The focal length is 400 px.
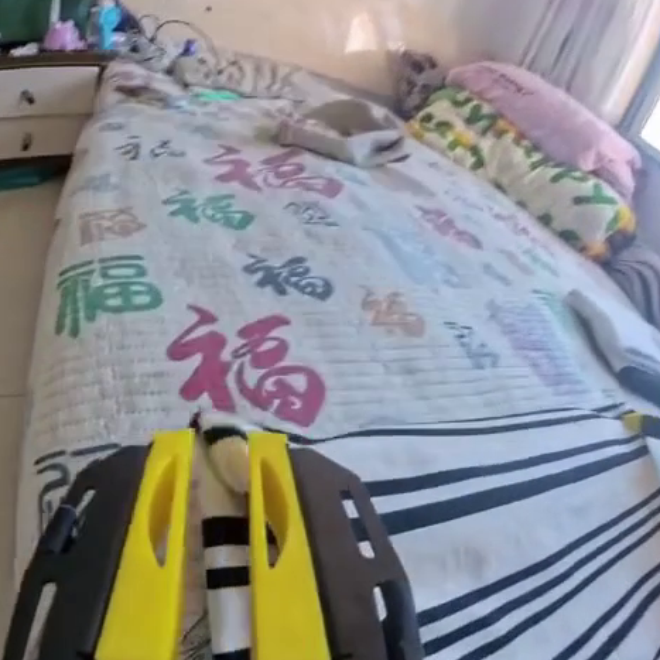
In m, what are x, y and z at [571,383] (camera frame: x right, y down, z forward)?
(0.338, 0.054, 0.510)

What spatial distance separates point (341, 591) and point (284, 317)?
29.5 centimetres

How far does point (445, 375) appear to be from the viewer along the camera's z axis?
1.263 feet

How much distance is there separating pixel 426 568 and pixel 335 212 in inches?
18.52

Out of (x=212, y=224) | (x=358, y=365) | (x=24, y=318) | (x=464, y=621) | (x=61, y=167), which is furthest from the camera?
(x=61, y=167)

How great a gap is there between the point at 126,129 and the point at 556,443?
32.00 inches

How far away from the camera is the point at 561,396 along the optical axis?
471 mm

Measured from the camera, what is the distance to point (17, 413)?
60.3 centimetres

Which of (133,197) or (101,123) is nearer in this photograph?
(133,197)

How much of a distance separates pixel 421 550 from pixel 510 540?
0.085 meters

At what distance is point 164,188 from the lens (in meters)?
0.482

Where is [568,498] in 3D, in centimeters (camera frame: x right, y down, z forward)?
(23.1, 13.6, 32.1)

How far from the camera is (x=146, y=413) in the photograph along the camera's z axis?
224 millimetres

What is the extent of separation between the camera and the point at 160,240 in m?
0.382

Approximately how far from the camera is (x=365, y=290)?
43.3cm

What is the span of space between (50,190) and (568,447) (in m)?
1.651

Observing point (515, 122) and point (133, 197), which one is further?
point (515, 122)

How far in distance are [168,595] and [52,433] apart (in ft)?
0.663

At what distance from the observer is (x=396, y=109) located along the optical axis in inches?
80.11

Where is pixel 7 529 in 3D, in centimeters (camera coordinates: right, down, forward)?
(-52.7, 31.4, 44.7)

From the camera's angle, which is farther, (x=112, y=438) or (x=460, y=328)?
(x=460, y=328)

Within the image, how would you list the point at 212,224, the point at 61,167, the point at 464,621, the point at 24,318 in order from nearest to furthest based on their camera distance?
the point at 464,621, the point at 212,224, the point at 24,318, the point at 61,167

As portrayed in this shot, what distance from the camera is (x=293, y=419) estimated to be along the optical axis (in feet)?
0.888
